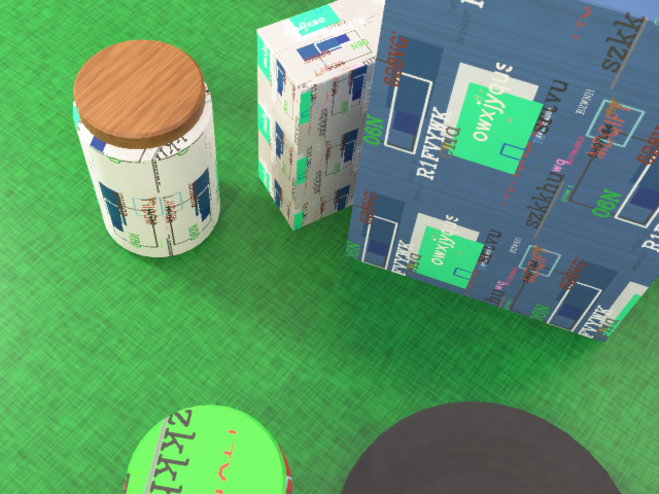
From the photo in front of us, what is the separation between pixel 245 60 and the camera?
75.1 centimetres

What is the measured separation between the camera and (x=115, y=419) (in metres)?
0.578

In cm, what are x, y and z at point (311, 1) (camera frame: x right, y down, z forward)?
(-1.7, -22.7, 79.3)

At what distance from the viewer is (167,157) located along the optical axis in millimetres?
540

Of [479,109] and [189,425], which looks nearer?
[189,425]

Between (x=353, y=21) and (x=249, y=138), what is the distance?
17.9 cm

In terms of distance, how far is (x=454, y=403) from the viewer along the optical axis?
22.70 inches

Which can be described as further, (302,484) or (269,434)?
(302,484)

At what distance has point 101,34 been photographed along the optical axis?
2.479ft

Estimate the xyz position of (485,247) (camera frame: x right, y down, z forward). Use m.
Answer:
(0.106, 0.000, 0.583)

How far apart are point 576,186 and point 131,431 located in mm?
327

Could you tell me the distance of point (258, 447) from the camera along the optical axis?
17.46 inches

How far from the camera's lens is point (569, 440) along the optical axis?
0.569 meters

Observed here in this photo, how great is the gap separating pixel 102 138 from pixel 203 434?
7.85 inches

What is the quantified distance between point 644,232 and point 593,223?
0.096 ft

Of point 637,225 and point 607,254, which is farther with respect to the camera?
point 607,254

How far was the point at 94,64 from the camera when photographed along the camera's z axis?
547mm
